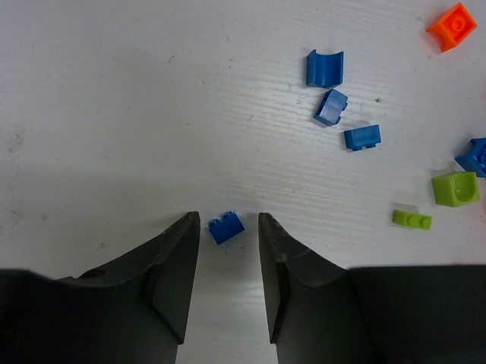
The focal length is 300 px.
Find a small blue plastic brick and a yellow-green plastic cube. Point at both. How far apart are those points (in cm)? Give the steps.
Small blue plastic brick: pixel (226, 227), depth ≈ 14.8 cm
Yellow-green plastic cube: pixel (456, 188), depth ≈ 15.9 cm
Gap across the image ≈ 12.5 cm
Depth gap = 15.9 − 14.8 = 1.1 cm
Straight-line distance = √(gap across the image² + depth gap²) = √(12.5² + 1.1²) = 12.5 cm
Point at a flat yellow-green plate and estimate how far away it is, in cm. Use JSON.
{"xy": [411, 220], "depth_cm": 15.8}
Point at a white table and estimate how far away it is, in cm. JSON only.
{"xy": [114, 91], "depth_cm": 14.3}
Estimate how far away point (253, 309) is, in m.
0.161
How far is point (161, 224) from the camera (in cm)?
15.1
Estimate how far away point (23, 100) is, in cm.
13.9
